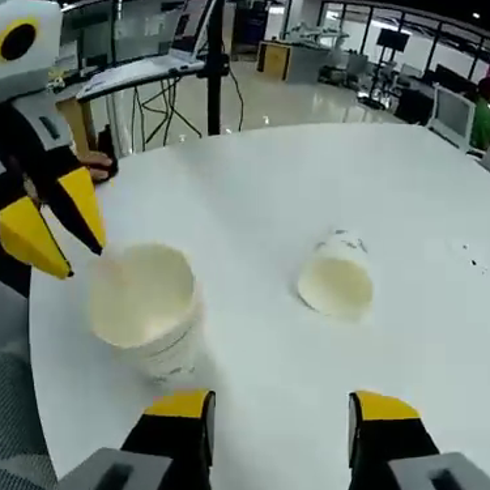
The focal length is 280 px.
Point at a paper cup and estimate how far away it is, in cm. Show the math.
Pixel: (335, 281)
Opposite edges: (306, 265), (371, 281)
Size in pixels = sqrt((371 - 306)^2 + (281 - 265)^2) = 67 px
Physical size: about 6.2 cm
Distance from the camera = focal length * physical size / size in pixels = 280 * 6.2 / 67 = 25.9 cm
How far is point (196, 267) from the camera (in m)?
0.297
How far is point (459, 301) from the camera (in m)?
0.312
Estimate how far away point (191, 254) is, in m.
0.310
